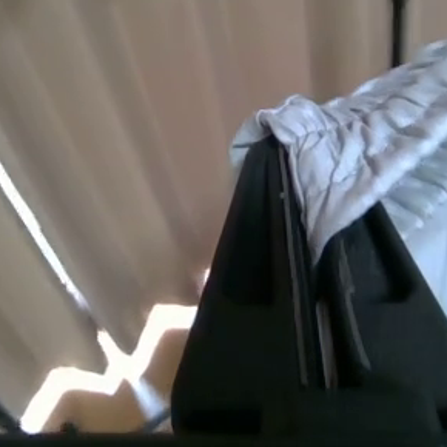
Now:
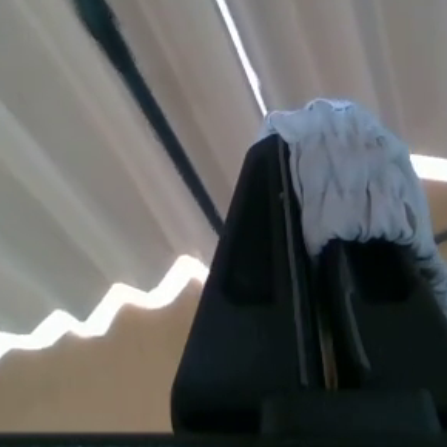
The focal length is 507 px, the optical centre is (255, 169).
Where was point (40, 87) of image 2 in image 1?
out of view
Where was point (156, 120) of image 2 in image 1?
out of view
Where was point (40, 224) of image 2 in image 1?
out of view
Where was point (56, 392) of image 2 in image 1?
out of view
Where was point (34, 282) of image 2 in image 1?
out of view
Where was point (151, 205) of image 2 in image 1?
out of view
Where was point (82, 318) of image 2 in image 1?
out of view
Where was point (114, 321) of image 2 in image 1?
out of view
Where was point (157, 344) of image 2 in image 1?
out of view
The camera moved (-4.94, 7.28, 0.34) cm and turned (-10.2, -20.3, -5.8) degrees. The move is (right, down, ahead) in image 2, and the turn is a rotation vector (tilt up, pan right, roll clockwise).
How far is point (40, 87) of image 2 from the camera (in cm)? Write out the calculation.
Same point in image 1: out of view, so can't triangulate
Depth: about 86.0 cm
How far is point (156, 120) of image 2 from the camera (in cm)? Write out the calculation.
Same point in image 1: out of view, so can't triangulate
Depth: about 63.3 cm
